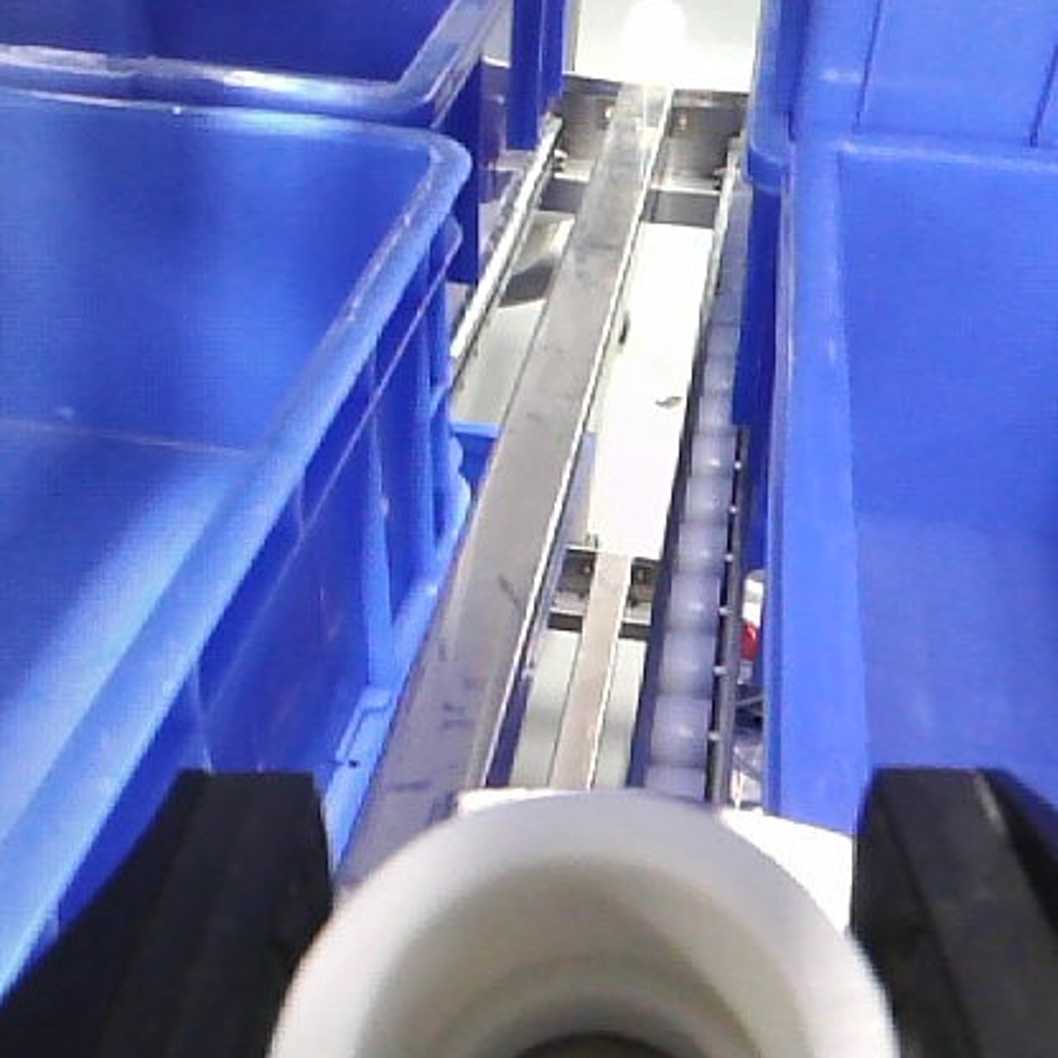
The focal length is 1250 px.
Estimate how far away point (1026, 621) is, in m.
0.522
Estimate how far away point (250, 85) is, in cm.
51.6
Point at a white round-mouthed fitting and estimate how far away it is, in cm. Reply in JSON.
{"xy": [578, 967], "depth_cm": 10.1}
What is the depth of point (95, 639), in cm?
48.7
